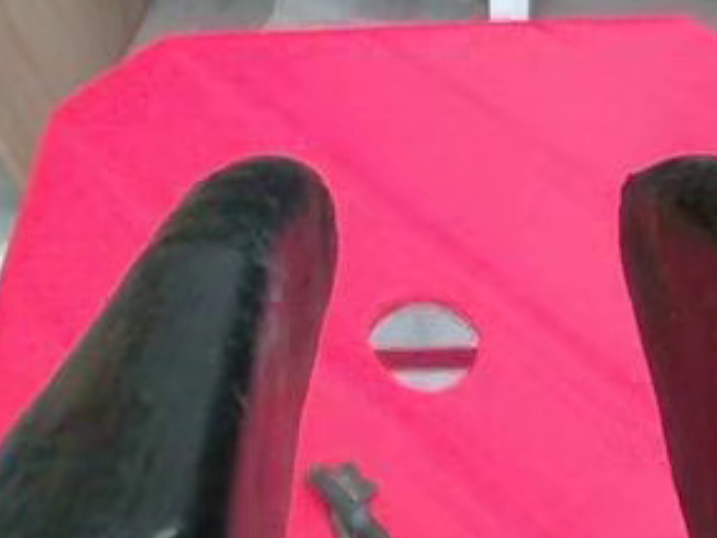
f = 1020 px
Which object, the spot at pixel (275, 491) or the spot at pixel (456, 240), has more distance to the camera?

the spot at pixel (456, 240)

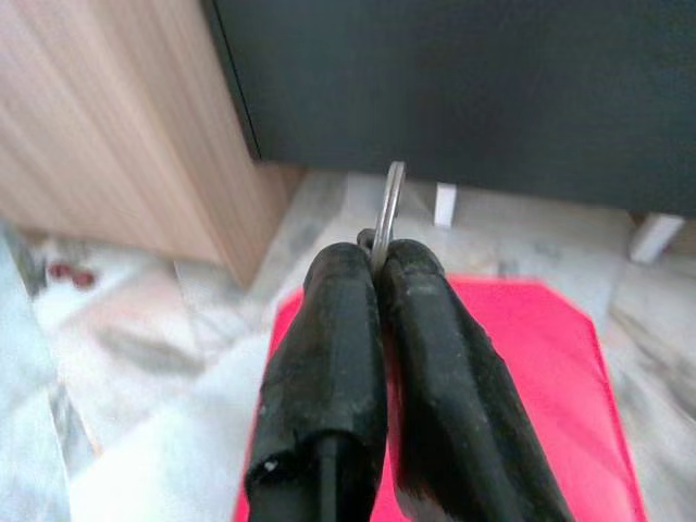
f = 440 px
Which object, the spot at pixel (122, 22) or the spot at pixel (622, 339), has more distance to the camera?

the spot at pixel (622, 339)

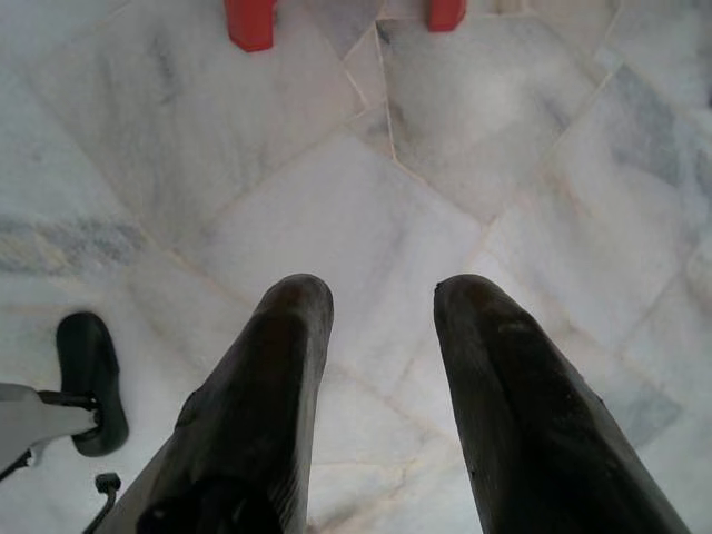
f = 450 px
Which object, the spot at pixel (506, 348) or the spot at pixel (322, 31), has more distance to the camera?

the spot at pixel (322, 31)

